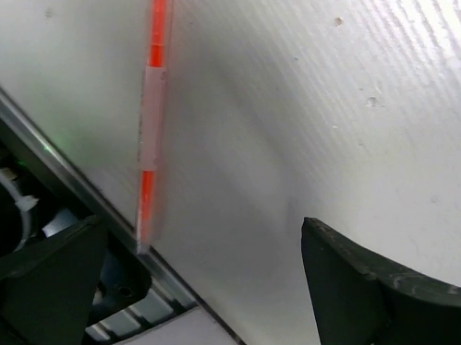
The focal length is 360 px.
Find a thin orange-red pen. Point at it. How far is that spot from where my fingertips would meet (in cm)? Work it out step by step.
Where the fingertips would meet: pixel (201, 224), depth ≈ 14.9 cm
Thin orange-red pen: pixel (152, 107), depth ≈ 16.4 cm
Ahead = object depth − fingertip depth = 16.4 − 14.9 = 1.5 cm
Right of the fingertips ≈ -2.3 cm
Down from the fingertips ≈ -5.1 cm
Straight-line distance = √(ahead² + right² + down²) = √(1.5² + (-2.3)² + (-5.1)²) = 5.8 cm
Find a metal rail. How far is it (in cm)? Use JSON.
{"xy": [47, 156], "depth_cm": 18.7}
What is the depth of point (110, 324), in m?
0.241
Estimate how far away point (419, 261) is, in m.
0.174
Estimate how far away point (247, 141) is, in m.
0.163
